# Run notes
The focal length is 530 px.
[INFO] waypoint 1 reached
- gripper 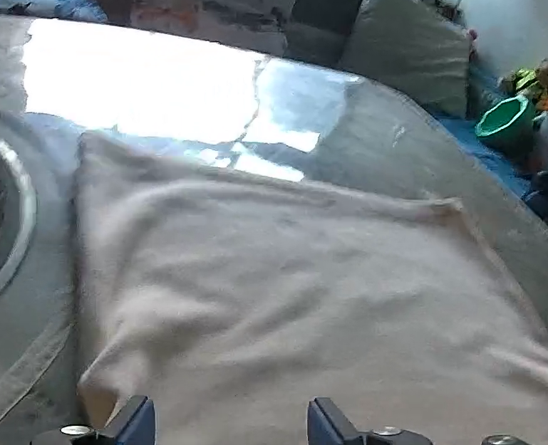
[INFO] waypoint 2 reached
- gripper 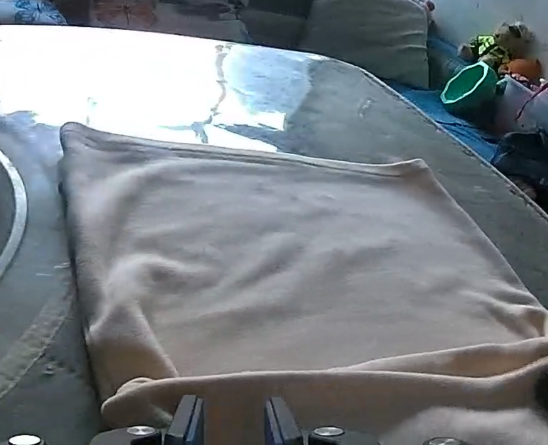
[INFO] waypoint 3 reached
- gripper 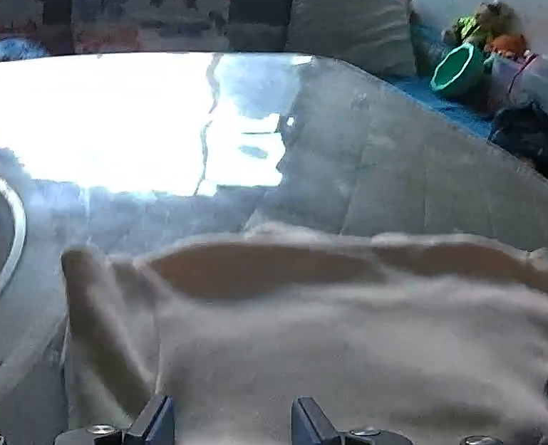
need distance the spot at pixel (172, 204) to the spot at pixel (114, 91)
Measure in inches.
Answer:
~8.4 in
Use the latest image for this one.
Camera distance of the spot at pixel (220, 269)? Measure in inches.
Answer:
~8.5 in
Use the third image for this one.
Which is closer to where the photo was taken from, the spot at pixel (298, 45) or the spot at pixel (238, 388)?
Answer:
The spot at pixel (238, 388)
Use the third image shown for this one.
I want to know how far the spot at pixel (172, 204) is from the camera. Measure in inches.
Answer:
~12.1 in
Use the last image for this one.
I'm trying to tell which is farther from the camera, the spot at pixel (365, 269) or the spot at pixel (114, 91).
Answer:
The spot at pixel (114, 91)
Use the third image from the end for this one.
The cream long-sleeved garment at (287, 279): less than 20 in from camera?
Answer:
Yes
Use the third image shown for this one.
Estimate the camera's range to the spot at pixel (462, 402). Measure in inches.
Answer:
~7.2 in
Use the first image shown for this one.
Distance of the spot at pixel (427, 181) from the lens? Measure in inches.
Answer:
~18.0 in
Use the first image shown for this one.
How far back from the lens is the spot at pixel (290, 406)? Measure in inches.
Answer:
~7.5 in
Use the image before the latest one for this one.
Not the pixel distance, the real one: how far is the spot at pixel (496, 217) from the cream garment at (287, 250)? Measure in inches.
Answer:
~9.8 in
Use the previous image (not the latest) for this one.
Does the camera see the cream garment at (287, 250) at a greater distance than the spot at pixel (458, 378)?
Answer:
Yes
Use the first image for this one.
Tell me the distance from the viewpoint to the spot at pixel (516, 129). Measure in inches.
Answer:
~71.7 in
